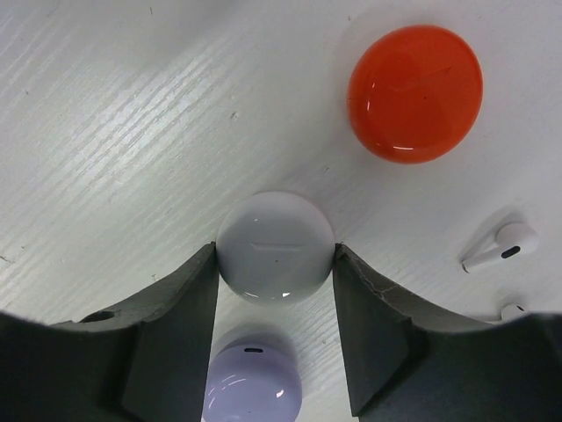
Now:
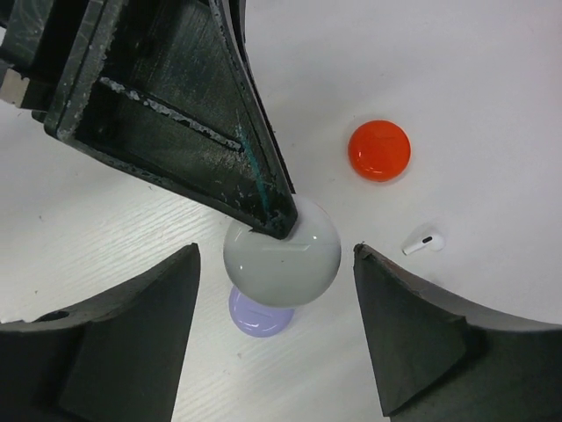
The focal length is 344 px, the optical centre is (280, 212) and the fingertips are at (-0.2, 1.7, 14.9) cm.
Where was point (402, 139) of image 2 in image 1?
[467, 69]
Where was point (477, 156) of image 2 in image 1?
out of view
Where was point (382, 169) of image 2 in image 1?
[417, 142]
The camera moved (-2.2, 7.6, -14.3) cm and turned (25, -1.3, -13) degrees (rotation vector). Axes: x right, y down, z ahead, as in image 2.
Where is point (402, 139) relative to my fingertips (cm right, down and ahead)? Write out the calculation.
Same point in image 1: (467, 69)
Lens distortion: small
Without the rotation = (467, 69) rotated by (-25, 1.3, 13) degrees = (477, 268)
Parallax in y = 268 - 139 = 129 px
Pixels from centre = 268 - 212 = 56 px
Depth = (focal length × move down - pixels from centre × move ahead) / parallax = (344 × 7.6 - 56 × (-14.3)) / 129 = (2614.4 - (-800.8)) / 129 = 3415.2 / 129 = 26.5 cm
Right of the camera = (x - centre x) × depth / focal length = (402 - 280) × 26.5 / 344 = 9.4 cm
Down from the camera = (y - centre y) × depth / focal length = (139 - 212) × 26.5 / 344 = -5.6 cm
Offset = (right, down, depth) - fingertips = (9.4, -5.6, 26.5) - (-0.2, 1.7, 14.9) = (9.6, -7.3, 11.6) cm
Between the fingers? no
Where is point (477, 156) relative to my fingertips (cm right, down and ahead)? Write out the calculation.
Same point in image 1: out of view, so can't triangulate
Estimated depth ≈ 28.3 cm
Right of the camera = (x - centre x) × depth / focal length = (477 - 280) × 28.3 / 344 = 16.2 cm
Down from the camera = (y - centre y) × depth / focal length = (156 - 212) × 28.3 / 344 = -4.6 cm
Offset = (right, down, depth) - fingertips = (16.2, -4.6, 28.3) - (-0.2, 1.7, 14.9) = (16.4, -6.3, 13.4) cm
Between the fingers? no
